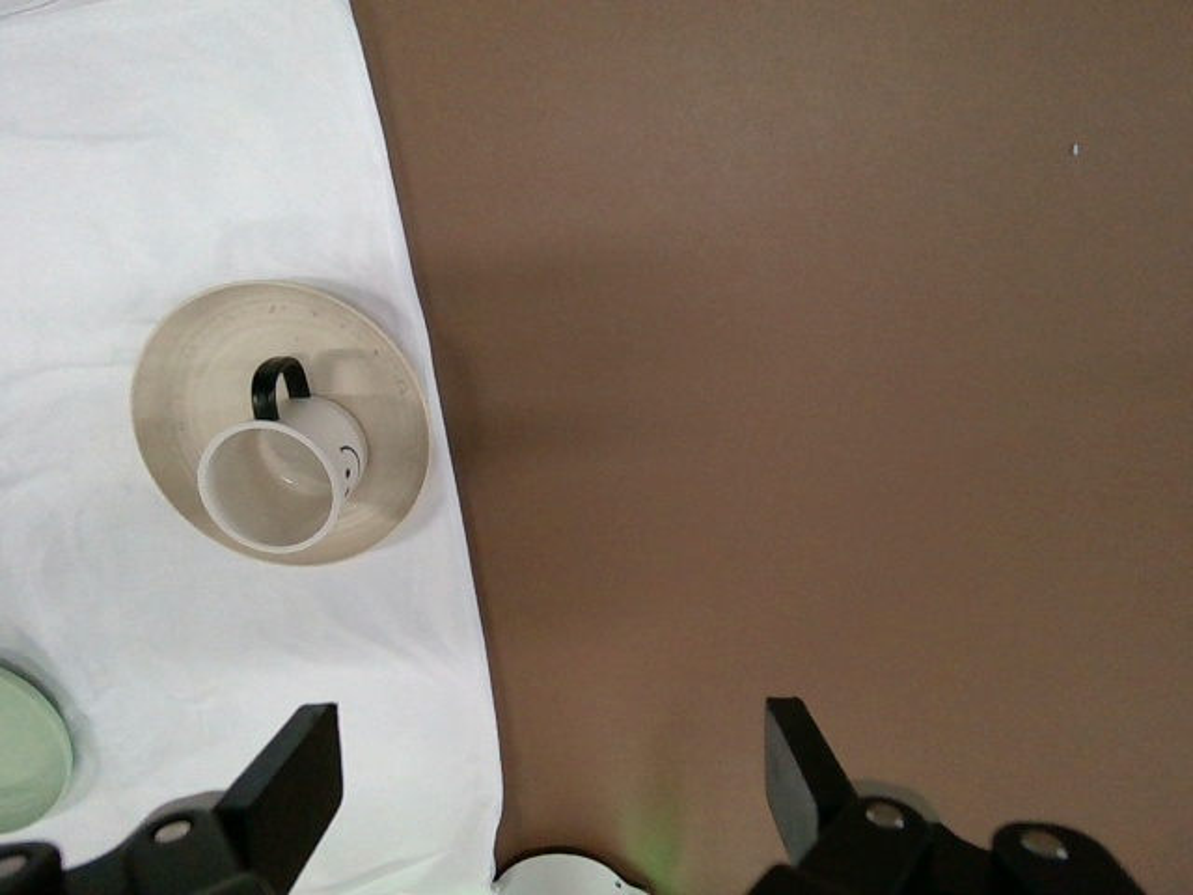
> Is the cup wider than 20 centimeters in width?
no
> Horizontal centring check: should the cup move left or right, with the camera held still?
right
